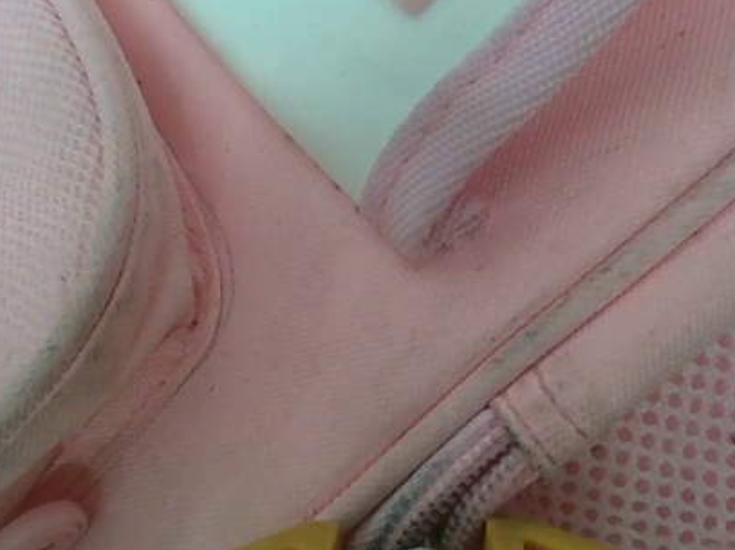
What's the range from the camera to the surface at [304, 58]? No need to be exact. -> 12 cm
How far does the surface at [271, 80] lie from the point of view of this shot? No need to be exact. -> 12 cm
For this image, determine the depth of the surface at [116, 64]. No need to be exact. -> 11 cm
